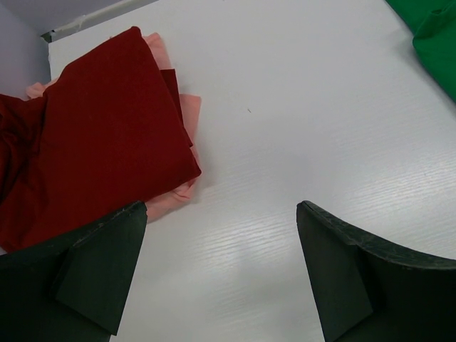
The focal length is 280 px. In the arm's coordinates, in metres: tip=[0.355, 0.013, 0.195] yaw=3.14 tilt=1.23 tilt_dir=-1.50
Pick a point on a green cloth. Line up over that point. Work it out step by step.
Green cloth: pixel (429, 18)
Where the gripper would land: (256, 239)
Error right in the picture ≈ 0.211 m
Error up in the picture ≈ 0.234 m
Picture right, in the arm's axes = (cos(yaw), sin(yaw)) = (cos(3.14), sin(3.14)) = (-1.000, 0.002)
Picture up, in the arm's axes = (-sin(yaw), cos(yaw)) = (-0.002, -1.000)
Move = error right × picture right + error up × picture up = 0.211 × (-1.000, 0.002) + 0.234 × (-0.002, -1.000) = (-0.211, -0.234) m
Target = tip + move = (0.355, 0.013) + (-0.211, -0.234) = (0.144, -0.221) m
Length of the move = √((-0.211)² + (-0.234)²) = 0.315 m
Lined up to begin with (within 0.02 m)? 0.315 ≥ 0.02, so no
